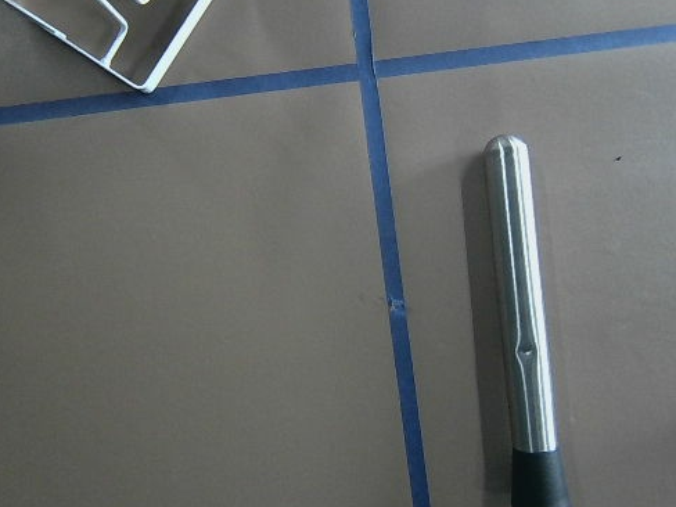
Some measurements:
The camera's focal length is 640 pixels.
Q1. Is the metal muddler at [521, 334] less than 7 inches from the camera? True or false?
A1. False.

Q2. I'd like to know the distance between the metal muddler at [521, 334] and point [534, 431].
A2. 2.1 inches.

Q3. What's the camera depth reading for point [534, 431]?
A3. 13.9 inches.

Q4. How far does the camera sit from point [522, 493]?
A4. 14.0 inches.

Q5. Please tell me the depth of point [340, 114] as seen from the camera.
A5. 14.2 inches.

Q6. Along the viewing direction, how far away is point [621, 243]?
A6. 14.4 inches.

